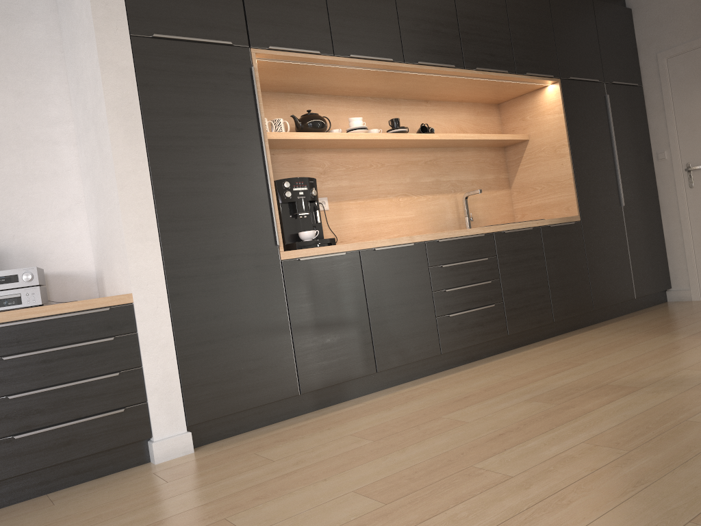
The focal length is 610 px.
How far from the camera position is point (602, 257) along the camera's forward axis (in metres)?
4.74

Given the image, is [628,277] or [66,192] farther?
[628,277]

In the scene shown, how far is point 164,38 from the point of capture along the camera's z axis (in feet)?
9.29

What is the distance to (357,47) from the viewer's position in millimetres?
3488

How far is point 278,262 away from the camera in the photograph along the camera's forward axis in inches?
121

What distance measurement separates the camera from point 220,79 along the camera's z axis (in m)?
2.98

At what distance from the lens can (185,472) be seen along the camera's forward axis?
245 cm

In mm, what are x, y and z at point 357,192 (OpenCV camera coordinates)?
(44, -479, 4148)

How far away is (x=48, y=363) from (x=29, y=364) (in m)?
0.07

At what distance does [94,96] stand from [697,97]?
15.1 feet

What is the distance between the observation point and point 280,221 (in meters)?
3.27

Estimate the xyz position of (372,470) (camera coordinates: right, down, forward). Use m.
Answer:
(0.08, 0.74, 2.17)

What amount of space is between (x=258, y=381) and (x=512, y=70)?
112 inches

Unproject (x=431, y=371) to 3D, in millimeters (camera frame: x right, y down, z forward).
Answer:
(492, 658, 3682)

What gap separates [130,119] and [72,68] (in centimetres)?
62

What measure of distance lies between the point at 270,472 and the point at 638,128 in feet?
14.7

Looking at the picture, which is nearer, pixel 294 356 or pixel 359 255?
pixel 294 356

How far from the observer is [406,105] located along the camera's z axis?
448 cm

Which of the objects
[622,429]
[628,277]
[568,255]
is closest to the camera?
[622,429]

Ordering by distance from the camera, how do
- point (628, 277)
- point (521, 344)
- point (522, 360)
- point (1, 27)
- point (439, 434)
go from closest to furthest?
1. point (439, 434)
2. point (1, 27)
3. point (522, 360)
4. point (521, 344)
5. point (628, 277)

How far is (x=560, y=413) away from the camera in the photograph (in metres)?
2.52

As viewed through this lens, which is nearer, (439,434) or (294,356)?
(439,434)

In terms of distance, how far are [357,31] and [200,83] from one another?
1.07m
